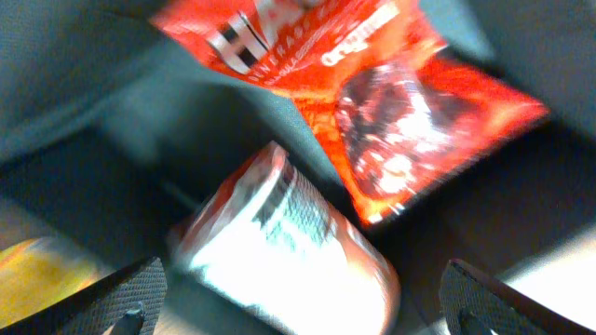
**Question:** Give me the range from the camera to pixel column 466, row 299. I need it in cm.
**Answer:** ~7.9 cm.

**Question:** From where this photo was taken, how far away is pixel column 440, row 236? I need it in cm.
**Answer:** ~16.5 cm.

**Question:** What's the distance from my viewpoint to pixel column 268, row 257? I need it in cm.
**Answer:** ~12.8 cm.

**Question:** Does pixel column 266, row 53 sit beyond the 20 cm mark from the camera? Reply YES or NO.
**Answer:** NO.

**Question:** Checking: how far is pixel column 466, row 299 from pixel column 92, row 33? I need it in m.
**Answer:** ~0.153 m.

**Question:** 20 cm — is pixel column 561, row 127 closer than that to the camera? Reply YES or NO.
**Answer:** YES.

